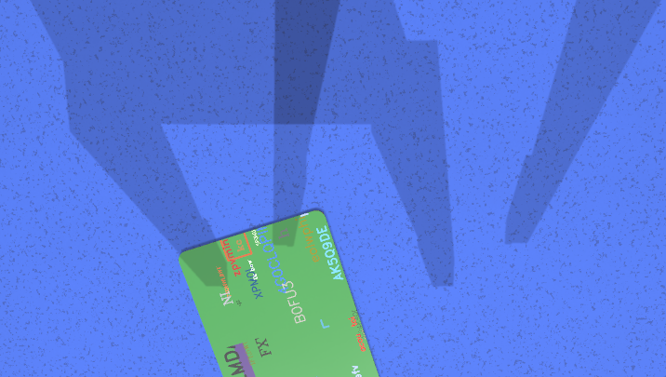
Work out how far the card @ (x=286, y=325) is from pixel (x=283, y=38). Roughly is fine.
approximately 10 cm
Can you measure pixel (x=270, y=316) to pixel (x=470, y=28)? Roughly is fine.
approximately 12 cm
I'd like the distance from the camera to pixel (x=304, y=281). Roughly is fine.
approximately 17 cm
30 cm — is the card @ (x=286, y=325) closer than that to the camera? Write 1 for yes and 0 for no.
1
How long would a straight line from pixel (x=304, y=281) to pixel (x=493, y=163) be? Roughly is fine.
approximately 8 cm
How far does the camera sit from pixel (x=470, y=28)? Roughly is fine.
approximately 15 cm
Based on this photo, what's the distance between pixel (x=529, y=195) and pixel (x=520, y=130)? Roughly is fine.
approximately 2 cm
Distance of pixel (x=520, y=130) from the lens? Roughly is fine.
approximately 16 cm
